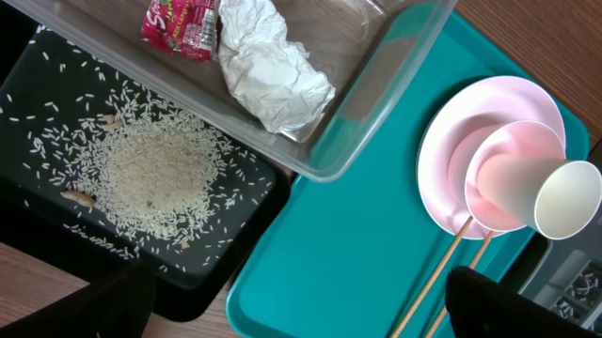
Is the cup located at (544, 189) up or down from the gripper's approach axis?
Down.
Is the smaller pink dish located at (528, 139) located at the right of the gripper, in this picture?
Yep.
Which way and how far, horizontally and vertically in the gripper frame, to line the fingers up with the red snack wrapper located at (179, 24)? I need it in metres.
Left by 0.104 m, up by 0.070 m.
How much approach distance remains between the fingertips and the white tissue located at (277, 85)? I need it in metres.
0.189 m.
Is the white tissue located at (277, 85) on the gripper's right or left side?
Left.
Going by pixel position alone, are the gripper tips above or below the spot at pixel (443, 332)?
Above.
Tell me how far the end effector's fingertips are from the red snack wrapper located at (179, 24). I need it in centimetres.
24.9 cm.
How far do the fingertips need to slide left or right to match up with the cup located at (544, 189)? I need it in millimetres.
Right by 216 mm.
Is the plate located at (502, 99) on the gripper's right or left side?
Right.
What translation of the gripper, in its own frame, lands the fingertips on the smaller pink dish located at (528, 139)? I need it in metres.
Right by 0.246 m, down by 0.043 m, forward by 0.241 m.
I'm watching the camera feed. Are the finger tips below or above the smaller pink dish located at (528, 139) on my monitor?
Below.
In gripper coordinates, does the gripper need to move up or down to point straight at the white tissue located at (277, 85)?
Up.
